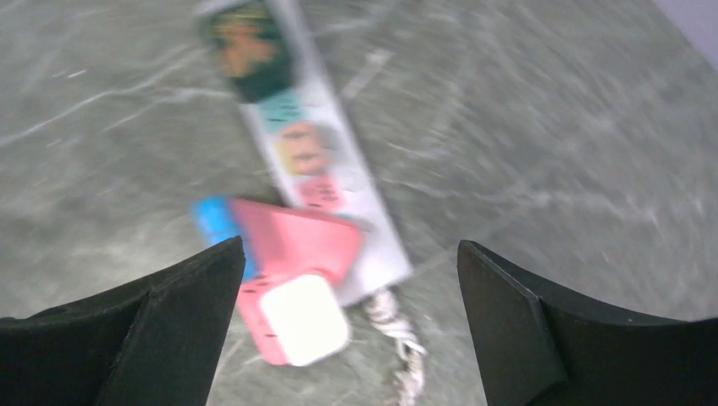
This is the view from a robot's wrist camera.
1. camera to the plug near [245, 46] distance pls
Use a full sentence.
Seen from the camera, the plug near [245, 46] lies at a depth of 10.6 in.
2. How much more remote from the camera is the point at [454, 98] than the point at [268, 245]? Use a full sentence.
Behind the point at [268, 245], at a greater camera distance, sits the point at [454, 98], by 3.6 in.
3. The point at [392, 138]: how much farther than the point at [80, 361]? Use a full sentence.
The depth of the point at [392, 138] exceeds that of the point at [80, 361] by 12.3 in.
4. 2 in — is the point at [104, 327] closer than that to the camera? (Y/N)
N
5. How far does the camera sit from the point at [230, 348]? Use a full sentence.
Along the camera's viewing axis, the point at [230, 348] is 13.7 in out.
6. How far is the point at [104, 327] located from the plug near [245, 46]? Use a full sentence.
The straight-line distance between the point at [104, 327] and the plug near [245, 46] is 9.6 in.
